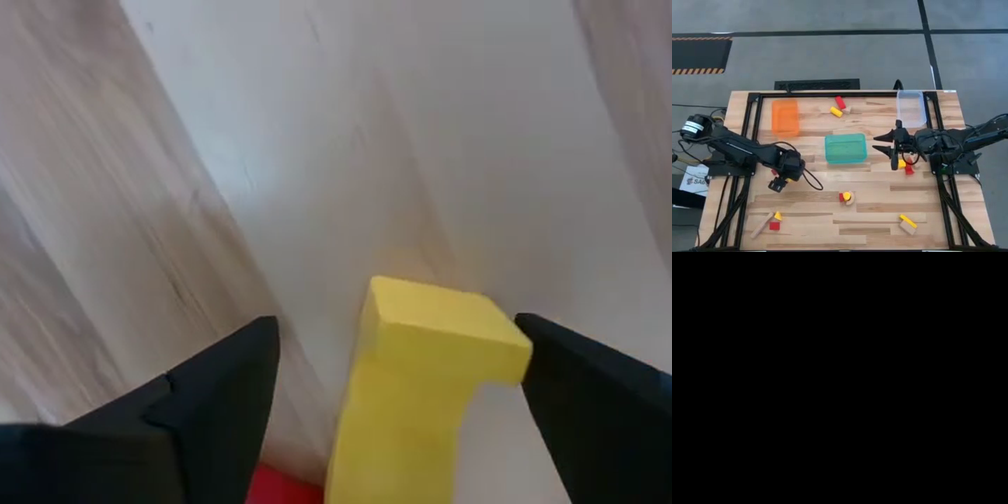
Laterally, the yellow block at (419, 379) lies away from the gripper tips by 0.2 cm right.
